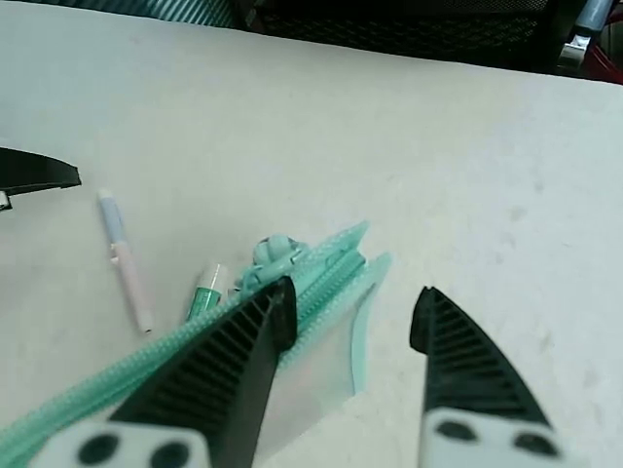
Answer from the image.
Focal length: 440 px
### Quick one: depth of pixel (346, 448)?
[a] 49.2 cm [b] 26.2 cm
[b]

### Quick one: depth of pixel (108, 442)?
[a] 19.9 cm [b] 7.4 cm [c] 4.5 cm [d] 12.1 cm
[b]

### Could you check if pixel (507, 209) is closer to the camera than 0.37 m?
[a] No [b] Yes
[b]

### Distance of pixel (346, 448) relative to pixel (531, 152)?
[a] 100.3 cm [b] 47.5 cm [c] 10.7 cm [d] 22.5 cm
[d]

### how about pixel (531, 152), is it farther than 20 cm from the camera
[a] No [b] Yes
[b]

